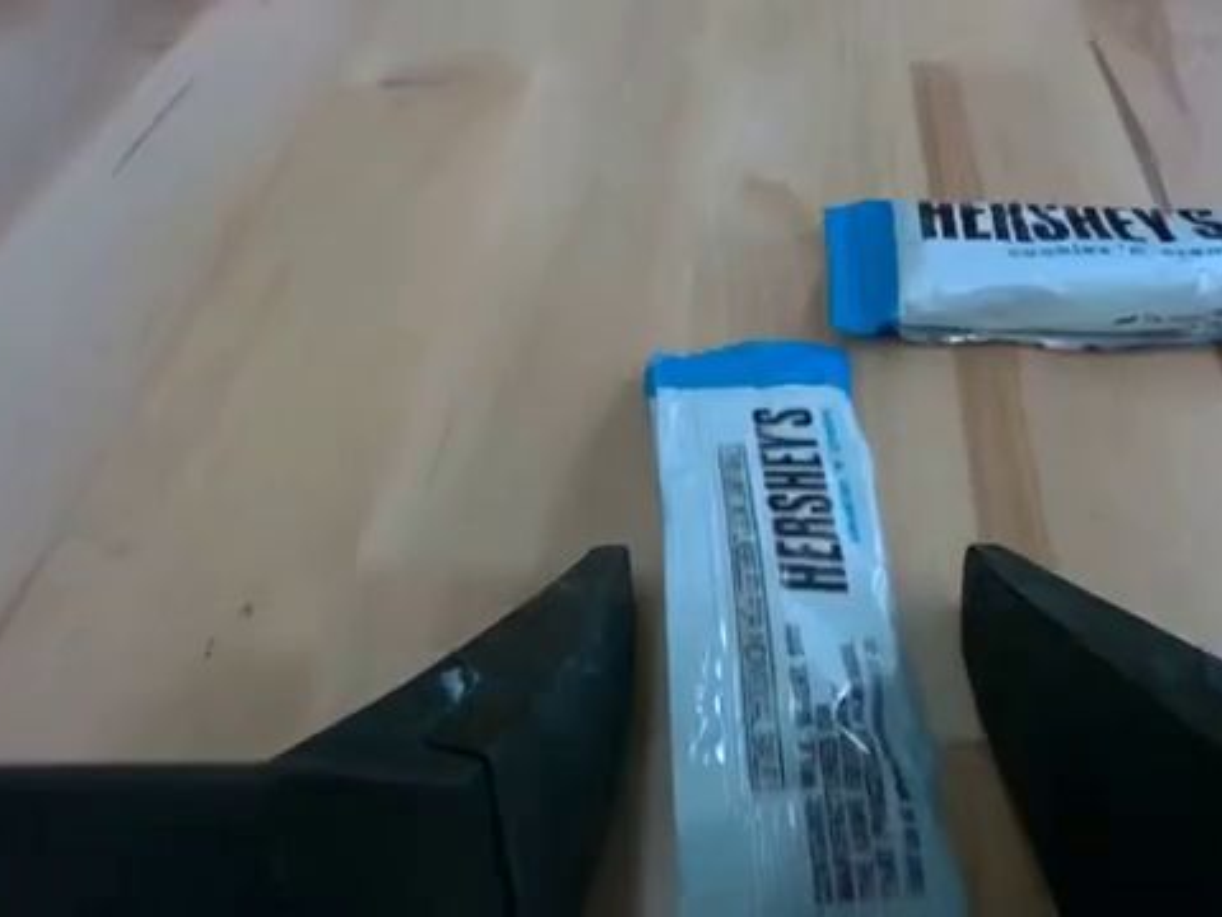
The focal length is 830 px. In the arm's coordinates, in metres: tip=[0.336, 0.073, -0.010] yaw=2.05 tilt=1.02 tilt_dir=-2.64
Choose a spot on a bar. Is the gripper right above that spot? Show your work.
Bar: at (790, 635)
Spot straight below the gripper: (818, 595)
Error right in the image ≈ -0.005 m
Error up in the image ≈ -0.009 m
Image right, in the arm's axes = (cos(yaw), sin(yaw)) = (cos(2.05), sin(2.05)) = (-0.461, 0.887)
Image up, in the arm's axes = (-sin(yaw), cos(yaw)) = (-0.887, -0.461)
Move = error right * image right + error up * image up = -0.005 * (-0.461, 0.887) + (-0.009) * (-0.887, -0.461) = (0.010, 0.000) m
Target = tip + move = (0.336, 0.073) + (0.010, 0.000) = (0.346, 0.073) m
Distance to move = sqrt(0.010^2 + 0.000^2) = 0.010 m
Lined up (within 0.02 m)? 0.010 < 0.02, so yes
